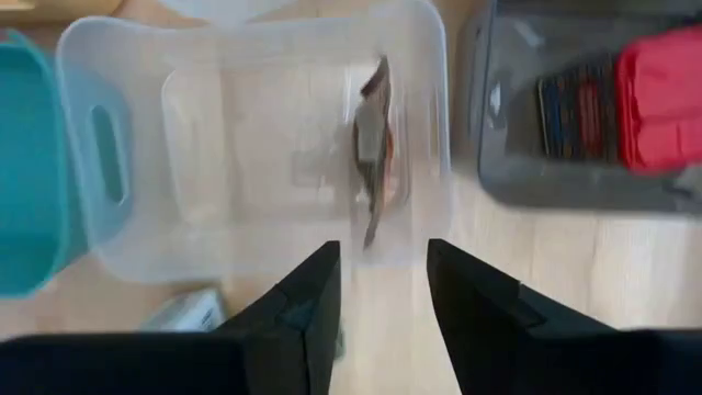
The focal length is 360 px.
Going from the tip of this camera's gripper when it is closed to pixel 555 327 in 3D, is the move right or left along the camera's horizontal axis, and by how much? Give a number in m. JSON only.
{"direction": "right", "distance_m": 0.023}

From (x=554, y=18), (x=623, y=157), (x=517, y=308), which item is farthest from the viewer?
(x=554, y=18)

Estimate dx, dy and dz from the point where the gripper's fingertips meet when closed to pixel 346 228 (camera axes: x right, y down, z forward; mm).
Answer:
(-13, 6, 171)

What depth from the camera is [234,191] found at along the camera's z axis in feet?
0.912

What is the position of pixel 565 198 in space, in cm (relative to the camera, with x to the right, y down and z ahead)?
(16.6, 0.0, 27.2)

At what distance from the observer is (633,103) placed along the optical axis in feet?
0.596

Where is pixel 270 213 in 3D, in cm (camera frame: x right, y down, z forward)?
(-6.2, 1.2, 28.0)

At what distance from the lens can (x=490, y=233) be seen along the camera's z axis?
277 millimetres

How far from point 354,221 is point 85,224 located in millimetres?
176

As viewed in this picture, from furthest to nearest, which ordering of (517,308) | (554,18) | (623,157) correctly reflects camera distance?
(554,18) > (623,157) > (517,308)

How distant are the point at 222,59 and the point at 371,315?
0.752 ft

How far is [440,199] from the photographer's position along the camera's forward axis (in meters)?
0.275

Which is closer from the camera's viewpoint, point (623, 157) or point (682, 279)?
point (623, 157)

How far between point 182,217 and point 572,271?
0.311 meters

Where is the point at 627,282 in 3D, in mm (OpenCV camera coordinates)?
(222, 68, 281)

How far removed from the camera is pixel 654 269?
0.279m

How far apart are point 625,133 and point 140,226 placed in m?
0.328

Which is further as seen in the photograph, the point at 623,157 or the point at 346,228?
the point at 346,228

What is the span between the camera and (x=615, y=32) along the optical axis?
0.257 meters

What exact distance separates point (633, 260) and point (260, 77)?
323 mm

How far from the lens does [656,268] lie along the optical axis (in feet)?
0.915

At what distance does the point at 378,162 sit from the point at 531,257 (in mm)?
142

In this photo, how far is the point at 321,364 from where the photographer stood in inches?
2.82

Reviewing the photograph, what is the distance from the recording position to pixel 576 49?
0.849 feet

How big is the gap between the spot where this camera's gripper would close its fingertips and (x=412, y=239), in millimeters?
175

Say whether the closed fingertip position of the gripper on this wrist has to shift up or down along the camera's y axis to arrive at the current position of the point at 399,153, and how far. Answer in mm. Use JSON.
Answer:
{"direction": "up", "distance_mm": 53}

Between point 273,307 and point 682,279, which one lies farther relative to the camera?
point 682,279
